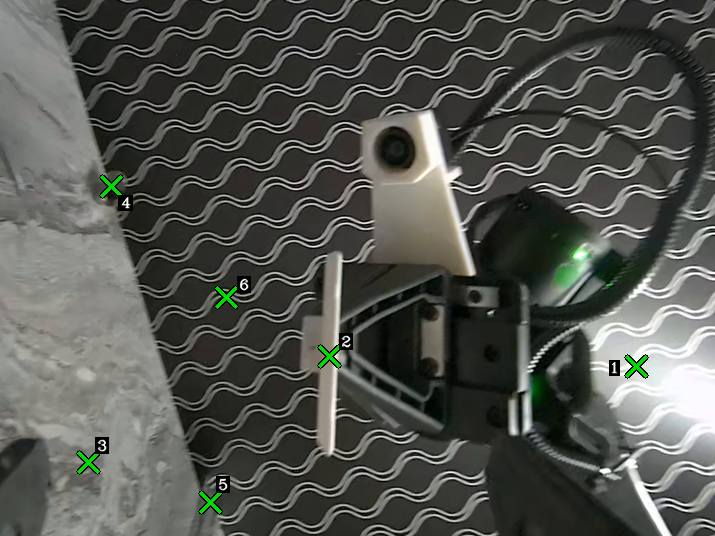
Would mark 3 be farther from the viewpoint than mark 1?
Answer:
No
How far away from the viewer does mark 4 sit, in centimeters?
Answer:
52.9 cm
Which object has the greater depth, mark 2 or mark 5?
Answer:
Mark 5
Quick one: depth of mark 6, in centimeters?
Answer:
68.0 cm
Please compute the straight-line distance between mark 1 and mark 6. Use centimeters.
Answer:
59.8 cm
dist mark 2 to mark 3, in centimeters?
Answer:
33.8 cm
